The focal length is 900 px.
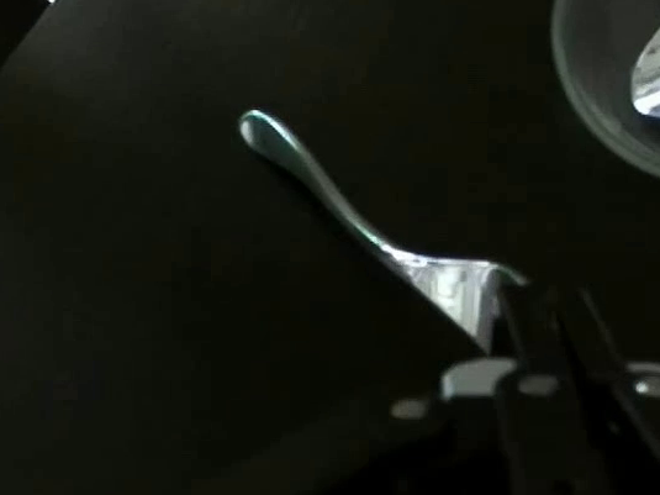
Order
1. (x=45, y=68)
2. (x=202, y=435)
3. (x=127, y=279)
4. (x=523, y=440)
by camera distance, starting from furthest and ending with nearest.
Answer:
(x=45, y=68) → (x=127, y=279) → (x=202, y=435) → (x=523, y=440)

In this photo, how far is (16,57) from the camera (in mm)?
327

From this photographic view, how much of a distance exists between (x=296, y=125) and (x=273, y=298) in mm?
58

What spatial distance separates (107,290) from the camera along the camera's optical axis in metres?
0.281

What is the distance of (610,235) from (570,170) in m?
0.023

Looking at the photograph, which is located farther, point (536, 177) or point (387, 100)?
point (387, 100)

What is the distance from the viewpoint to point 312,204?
0.277 metres

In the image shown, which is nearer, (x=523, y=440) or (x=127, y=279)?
(x=523, y=440)

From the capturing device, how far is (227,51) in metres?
0.306

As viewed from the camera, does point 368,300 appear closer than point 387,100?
Yes

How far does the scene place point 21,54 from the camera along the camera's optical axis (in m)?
0.326

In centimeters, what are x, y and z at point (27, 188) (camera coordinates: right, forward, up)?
(-9.9, 30.3, 1.9)

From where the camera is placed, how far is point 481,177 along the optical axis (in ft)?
0.875

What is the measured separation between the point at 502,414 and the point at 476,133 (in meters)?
0.165

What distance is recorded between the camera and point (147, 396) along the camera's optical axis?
0.265 m

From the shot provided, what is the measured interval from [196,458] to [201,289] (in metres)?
0.050

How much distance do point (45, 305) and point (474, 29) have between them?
0.160 meters

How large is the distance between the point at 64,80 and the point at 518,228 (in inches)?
6.50

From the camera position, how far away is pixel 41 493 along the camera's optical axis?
0.856 feet

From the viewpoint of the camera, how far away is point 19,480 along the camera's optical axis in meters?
0.264

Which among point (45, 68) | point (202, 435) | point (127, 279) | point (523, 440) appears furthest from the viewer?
point (45, 68)

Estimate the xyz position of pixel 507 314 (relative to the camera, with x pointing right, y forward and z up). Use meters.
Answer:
(0.031, 0.155, -0.011)

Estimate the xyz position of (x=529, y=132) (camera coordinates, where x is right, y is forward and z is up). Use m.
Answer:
(0.060, 0.269, 0.034)
